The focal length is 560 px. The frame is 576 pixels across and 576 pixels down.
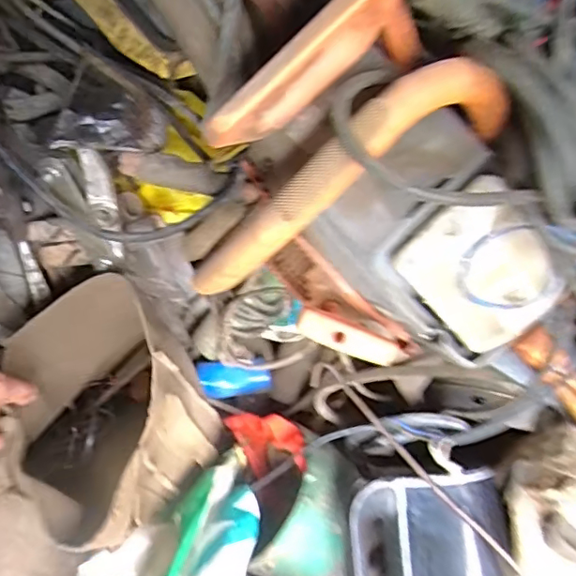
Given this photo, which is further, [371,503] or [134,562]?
[134,562]

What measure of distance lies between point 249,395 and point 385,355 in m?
0.424

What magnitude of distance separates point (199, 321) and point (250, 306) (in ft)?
0.326

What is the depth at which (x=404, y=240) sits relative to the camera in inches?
14.26

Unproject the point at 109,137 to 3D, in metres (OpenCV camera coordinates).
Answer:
(-0.175, -0.148, 0.547)

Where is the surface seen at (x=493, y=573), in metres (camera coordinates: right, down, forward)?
(0.221, 0.306, 0.598)

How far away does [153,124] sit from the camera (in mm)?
619

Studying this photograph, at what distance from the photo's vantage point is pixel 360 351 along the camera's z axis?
0.403m

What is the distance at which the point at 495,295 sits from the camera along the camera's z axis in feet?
1.219

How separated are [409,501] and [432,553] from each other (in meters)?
0.056

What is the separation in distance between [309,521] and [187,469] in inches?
6.51

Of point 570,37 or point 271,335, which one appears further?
point 271,335

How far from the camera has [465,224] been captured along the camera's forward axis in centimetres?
34.9

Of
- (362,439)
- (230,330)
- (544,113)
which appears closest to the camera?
(544,113)

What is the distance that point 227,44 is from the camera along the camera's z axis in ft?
1.510

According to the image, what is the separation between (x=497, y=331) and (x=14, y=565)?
0.750 meters

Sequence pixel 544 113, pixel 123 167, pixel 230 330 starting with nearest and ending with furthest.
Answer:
pixel 544 113 < pixel 123 167 < pixel 230 330

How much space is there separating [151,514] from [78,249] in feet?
1.104

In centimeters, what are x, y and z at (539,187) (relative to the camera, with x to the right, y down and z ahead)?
(13.9, -5.6, 30.8)

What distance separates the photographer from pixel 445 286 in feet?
1.190

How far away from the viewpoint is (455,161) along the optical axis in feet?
1.158

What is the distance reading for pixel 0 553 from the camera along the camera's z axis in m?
0.786

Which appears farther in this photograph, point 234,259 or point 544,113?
point 234,259
